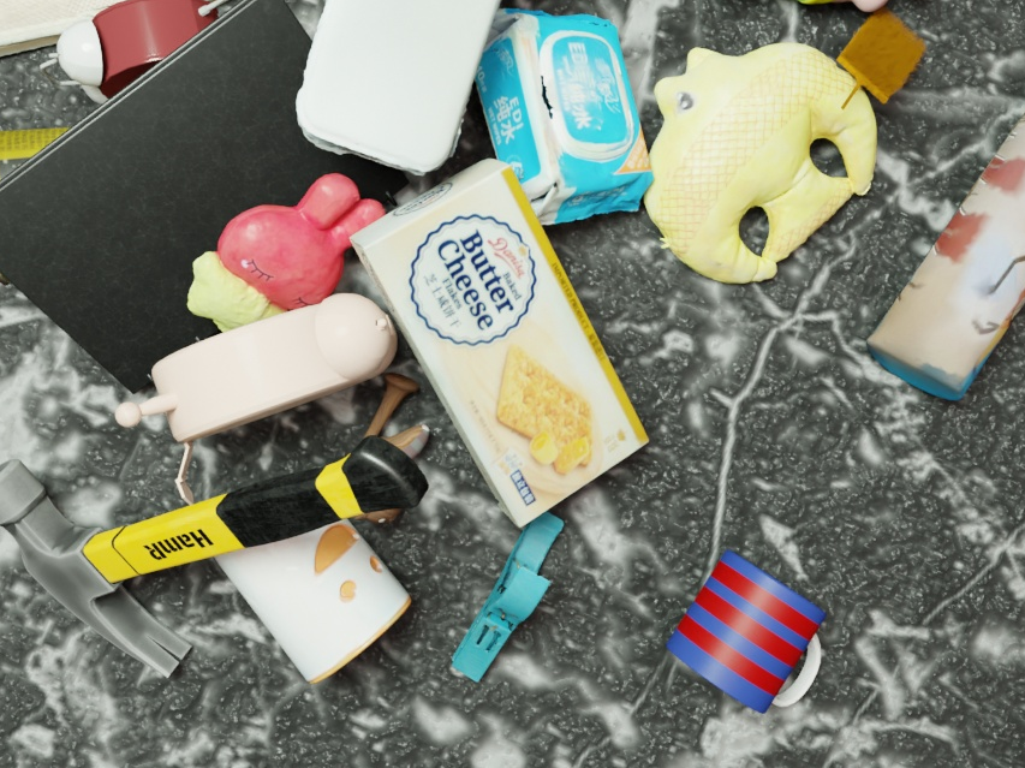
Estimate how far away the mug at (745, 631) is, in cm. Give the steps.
Edges: (692, 603), (813, 681)
True size ~ 9.5 cm
Apparent size = sqrt((813 - 692)**2 + (681 - 603)**2) = 144 px
Focal length ~ 1100 px
Distance = focal length * true size / apparent size = 1100 * 9.5 / 144 = 72.6 cm
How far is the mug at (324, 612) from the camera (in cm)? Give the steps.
Edges: (236, 551), (332, 675)
True size ~ 10.0 cm
Apparent size = sqrt((332 - 236)**2 + (675 - 551)**2) = 157 px
Distance = focal length * true size / apparent size = 1100 * 10.0 / 157 = 70.1 cm
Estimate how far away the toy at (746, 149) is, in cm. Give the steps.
Edges: (760, 47), (760, 282)
True size ~ 15.8 cm
Apparent size = 282 - 47 = 235 px
Distance = focal length * true size / apparent size = 1100 * 15.8 / 235 = 74.0 cm
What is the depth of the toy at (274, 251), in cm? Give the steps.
Edges: (187, 300), (385, 210)
True size ~ 13.7 cm
Apparent size = sqrt((385 - 187)**2 + (300 - 210)**2) = 217 px
Distance = focal length * true size / apparent size = 1100 * 13.7 / 217 = 69.4 cm
